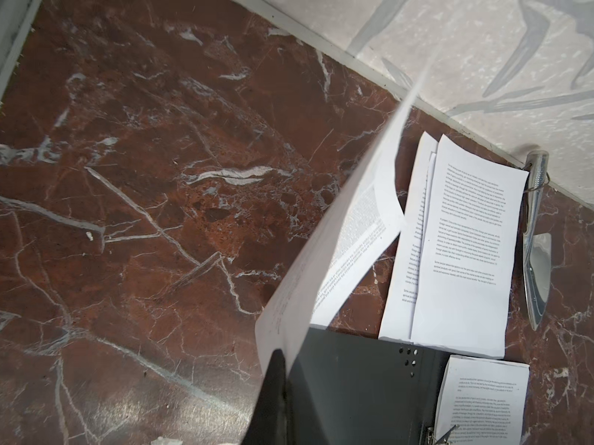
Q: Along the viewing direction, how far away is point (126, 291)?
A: ~24.4 centimetres
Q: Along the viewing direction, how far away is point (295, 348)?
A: ~8.9 centimetres
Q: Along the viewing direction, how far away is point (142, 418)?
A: ~24.6 centimetres
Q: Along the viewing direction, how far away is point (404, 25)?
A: ~31.9 centimetres
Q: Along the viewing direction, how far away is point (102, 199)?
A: ~23.9 centimetres
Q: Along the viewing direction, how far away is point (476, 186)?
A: ~43.6 centimetres
